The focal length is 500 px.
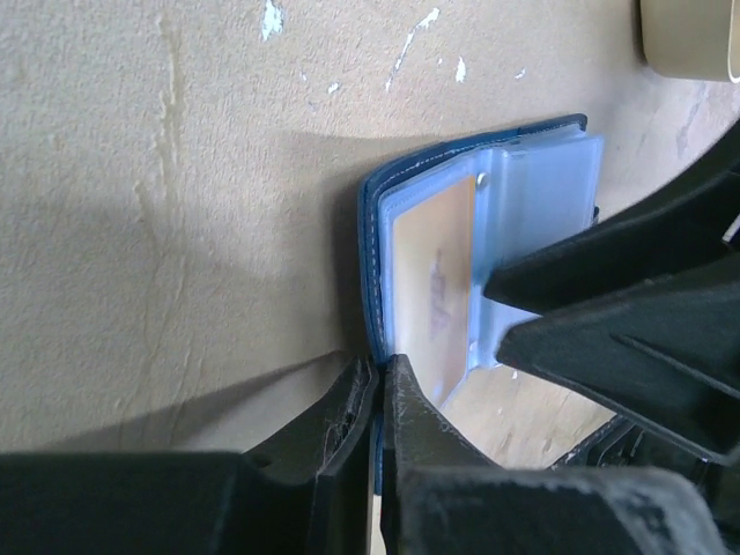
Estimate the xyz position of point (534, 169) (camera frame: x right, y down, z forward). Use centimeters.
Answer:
(6.4, -4.2, 18.8)

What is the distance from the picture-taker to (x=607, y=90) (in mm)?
238

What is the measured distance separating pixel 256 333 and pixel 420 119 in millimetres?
82

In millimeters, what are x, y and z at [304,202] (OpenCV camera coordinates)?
(-17, -20, 135)

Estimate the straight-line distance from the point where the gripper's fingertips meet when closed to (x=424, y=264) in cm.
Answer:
3.5

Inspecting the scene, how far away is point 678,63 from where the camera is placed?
0.234 m

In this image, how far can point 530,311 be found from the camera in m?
0.195

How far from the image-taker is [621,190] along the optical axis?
29.1 cm

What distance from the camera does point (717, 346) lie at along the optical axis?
0.142 m

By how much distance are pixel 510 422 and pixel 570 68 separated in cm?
18.7

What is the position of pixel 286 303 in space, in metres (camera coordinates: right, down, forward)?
(-0.023, 0.007, 0.141)

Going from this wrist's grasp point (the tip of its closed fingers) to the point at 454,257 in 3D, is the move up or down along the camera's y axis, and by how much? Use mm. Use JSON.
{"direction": "up", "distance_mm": 34}

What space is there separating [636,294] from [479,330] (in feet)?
0.263

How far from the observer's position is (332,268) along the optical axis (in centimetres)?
14.9

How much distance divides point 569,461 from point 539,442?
7.7 centimetres

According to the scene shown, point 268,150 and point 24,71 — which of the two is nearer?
point 24,71

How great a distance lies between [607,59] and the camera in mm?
228

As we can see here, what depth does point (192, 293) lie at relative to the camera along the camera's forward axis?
0.121 m

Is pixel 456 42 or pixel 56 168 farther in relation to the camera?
pixel 456 42

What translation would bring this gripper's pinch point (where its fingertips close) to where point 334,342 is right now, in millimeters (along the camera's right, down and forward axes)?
(-15, -6, 11)

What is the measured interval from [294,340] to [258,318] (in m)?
0.015

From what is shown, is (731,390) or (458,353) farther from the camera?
(458,353)

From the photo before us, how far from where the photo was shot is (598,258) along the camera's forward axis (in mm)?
179

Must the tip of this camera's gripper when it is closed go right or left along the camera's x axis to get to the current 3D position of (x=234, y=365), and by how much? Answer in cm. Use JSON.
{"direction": "left", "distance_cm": 4.0}

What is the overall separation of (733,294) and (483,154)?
0.295 ft

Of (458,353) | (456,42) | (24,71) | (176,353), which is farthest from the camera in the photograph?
(458,353)

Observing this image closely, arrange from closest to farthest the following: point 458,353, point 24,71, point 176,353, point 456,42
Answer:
1. point 24,71
2. point 176,353
3. point 456,42
4. point 458,353
